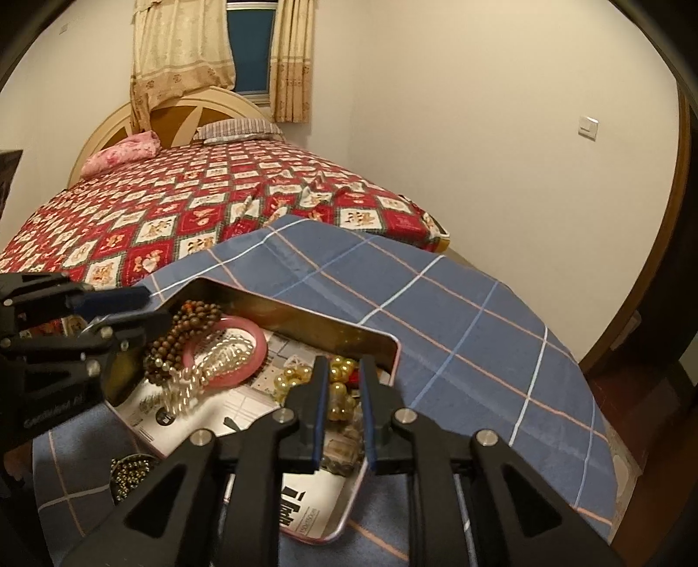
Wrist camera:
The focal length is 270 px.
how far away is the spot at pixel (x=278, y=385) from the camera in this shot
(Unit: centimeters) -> 18.7cm.
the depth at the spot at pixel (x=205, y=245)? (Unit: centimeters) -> The depth is 38.5cm.
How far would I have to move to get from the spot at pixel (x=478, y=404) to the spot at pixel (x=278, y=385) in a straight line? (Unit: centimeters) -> 17.0cm
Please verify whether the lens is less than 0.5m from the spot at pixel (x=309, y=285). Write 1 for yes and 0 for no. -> 1
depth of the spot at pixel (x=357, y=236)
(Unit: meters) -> Close to 0.385m.
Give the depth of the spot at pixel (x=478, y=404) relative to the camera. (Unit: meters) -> Around 0.199m.
